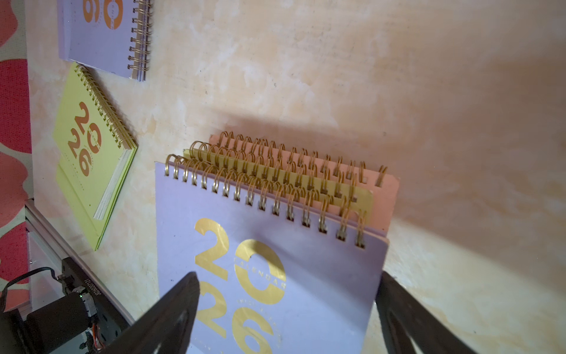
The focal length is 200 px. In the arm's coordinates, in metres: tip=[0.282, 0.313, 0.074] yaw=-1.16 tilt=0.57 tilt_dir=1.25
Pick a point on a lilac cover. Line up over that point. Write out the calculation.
Lilac cover: pixel (319, 317)
Where the gripper would land: (294, 272)
Offset right in the image ≈ 0.014 m
Offset up in the image ≈ -0.019 m
Image right, in the arm's axes = (cos(yaw), sin(yaw)) = (cos(-1.16), sin(-1.16)) = (0.399, -0.917)
Image up, in the arm's axes = (-sin(yaw), cos(yaw)) = (0.917, 0.399)
Move = offset right · image right + offset up · image up = 0.014 · (0.399, -0.917) + (-0.019) · (0.917, 0.399) = (-0.012, -0.020) m
Goal = tip + move = (0.282, 0.313) + (-0.012, -0.020) = (0.270, 0.293) m
Distance to move = √((-0.012)² + (-0.020)²) = 0.023 m
Lined up to begin with (within 0.02 m)? 0.023 ≥ 0.02, so no
